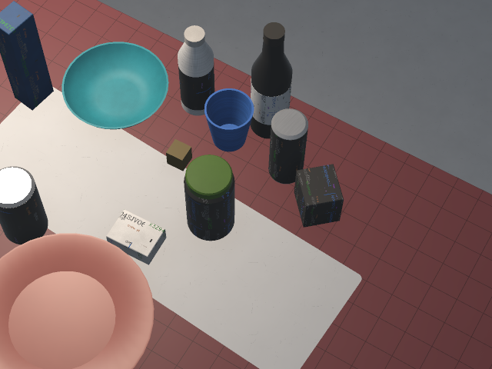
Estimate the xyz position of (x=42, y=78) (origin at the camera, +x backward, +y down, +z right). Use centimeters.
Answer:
(-156.2, -16.4, -31.6)

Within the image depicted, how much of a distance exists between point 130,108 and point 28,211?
10.94 inches

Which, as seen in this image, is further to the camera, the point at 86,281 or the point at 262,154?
the point at 262,154

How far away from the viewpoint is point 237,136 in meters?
1.510

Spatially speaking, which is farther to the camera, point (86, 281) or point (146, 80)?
point (146, 80)

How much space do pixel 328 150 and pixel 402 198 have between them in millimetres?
138

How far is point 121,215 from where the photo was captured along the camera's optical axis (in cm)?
146.7

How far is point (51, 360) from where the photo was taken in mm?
1382

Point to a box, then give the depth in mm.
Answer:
(24, 56), 1486 mm

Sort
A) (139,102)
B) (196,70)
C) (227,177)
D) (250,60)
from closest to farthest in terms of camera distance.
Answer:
(227,177)
(196,70)
(139,102)
(250,60)

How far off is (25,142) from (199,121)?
0.272 m

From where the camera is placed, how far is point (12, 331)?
4.602 ft

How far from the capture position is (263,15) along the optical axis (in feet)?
8.186

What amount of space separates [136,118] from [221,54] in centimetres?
89.3

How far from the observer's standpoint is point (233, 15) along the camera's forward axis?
249.4 centimetres

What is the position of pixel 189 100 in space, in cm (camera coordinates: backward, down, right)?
(-155.7, -13.0, -8.8)

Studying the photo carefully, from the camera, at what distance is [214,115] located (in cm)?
154.7

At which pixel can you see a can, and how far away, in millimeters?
(287, 144), 1428 millimeters

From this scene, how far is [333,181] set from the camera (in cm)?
145.6
